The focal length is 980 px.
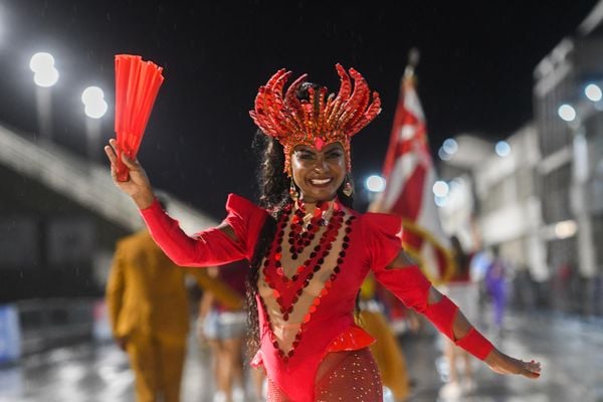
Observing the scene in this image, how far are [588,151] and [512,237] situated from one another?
1281 inches

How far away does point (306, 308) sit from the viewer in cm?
388

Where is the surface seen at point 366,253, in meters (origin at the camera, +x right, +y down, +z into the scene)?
(0.26, 0.21, 4.01)

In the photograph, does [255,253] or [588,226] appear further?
[588,226]

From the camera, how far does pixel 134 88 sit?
3.53 meters

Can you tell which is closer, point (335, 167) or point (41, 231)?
point (335, 167)

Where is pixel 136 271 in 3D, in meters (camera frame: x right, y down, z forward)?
(-1.31, 0.56, 7.82)

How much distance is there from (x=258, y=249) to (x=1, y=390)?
1074cm

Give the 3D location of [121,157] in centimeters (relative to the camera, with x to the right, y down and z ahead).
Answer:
(-66, -16, 361)

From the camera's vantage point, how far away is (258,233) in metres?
4.09

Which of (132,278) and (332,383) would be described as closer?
(332,383)

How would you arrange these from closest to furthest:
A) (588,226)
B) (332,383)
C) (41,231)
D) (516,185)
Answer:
1. (332,383)
2. (41,231)
3. (588,226)
4. (516,185)

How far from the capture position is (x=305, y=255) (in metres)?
3.99

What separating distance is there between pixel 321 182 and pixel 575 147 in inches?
1705

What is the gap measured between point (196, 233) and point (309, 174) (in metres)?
0.52

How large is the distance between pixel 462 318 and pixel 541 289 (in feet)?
116

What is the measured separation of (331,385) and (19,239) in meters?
23.4

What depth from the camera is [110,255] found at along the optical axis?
115ft

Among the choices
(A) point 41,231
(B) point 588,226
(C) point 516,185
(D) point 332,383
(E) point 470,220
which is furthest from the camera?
(C) point 516,185

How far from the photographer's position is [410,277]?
4008 mm

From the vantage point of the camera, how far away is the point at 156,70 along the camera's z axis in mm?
3561

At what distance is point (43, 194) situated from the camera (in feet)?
104

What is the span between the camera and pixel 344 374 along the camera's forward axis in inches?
151
